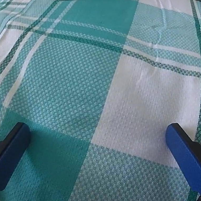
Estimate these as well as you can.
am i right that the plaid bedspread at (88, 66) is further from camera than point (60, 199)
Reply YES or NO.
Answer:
YES
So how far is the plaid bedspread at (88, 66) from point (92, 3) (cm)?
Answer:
9.6 cm
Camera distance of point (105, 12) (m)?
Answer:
0.156 m
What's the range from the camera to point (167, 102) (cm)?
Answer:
10.8 cm
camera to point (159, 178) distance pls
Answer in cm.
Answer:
8.7 cm
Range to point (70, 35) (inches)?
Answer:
5.4 in
